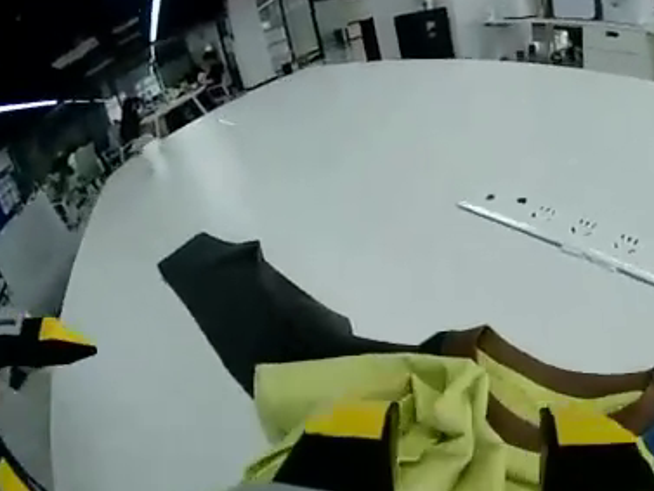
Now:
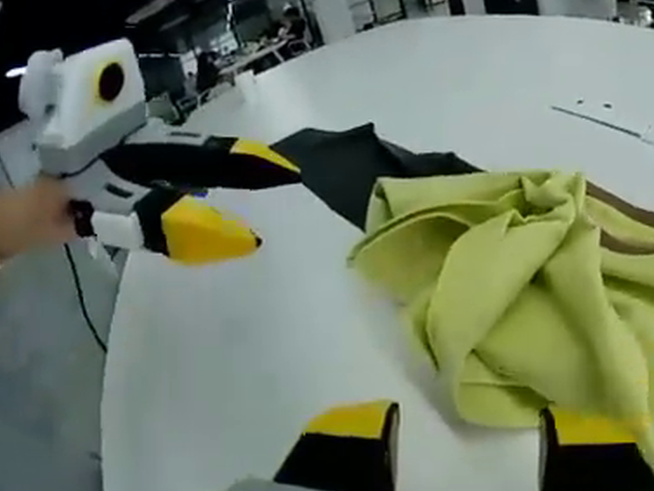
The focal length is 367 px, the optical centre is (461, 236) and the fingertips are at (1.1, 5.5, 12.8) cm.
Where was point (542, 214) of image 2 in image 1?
[437, 438]
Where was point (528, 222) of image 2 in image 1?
[421, 460]
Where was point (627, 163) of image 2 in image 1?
[544, 287]
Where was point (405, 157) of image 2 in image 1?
[290, 301]
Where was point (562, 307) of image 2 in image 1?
out of view
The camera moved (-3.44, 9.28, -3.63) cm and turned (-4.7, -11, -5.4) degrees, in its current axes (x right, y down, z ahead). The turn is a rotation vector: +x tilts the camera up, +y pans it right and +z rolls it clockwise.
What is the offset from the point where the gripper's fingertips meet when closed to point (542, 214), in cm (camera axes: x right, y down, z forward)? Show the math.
In image 1: (437, 438)
Lens distortion: too large to triangulate
Estimated depth ≈ 19.2 cm
Right of the camera = (x - centre x) * depth / focal length = (542 - 461) * 19.2 / 367 = 4.2 cm
Down from the camera = (y - centre y) * depth / focal length = (214 - 236) * 19.2 / 367 = -1.2 cm
From the fingertips = (right, down, depth) - fingertips = (4.2, -1.2, 19.2) - (1.1, 5.5, 12.8) = (3.1, -6.7, 6.4) cm
Would the fingertips close on that exact spot? no
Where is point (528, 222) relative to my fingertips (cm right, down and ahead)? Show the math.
In image 1: (421, 460)
Lens distortion: too large to triangulate
Estimated depth ≈ 17.7 cm
Right of the camera = (x - centre x) * depth / focal length = (528 - 461) * 17.7 / 367 = 3.2 cm
Down from the camera = (y - centre y) * depth / focal length = (222 - 236) * 17.7 / 367 = -0.7 cm
From the fingertips = (right, down, depth) - fingertips = (3.2, -0.7, 17.7) - (1.1, 5.5, 12.8) = (2.1, -6.2, 4.9) cm
Would the fingertips close on that exact spot? no
